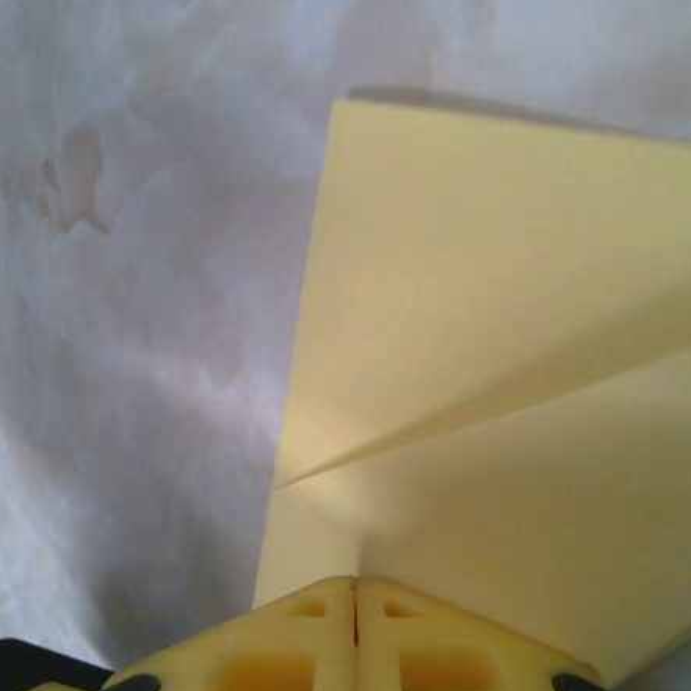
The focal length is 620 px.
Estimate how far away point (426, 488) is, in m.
0.082
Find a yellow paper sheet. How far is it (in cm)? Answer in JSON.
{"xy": [566, 417], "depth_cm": 6.8}
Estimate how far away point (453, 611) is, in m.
0.079
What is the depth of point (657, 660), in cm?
6.6
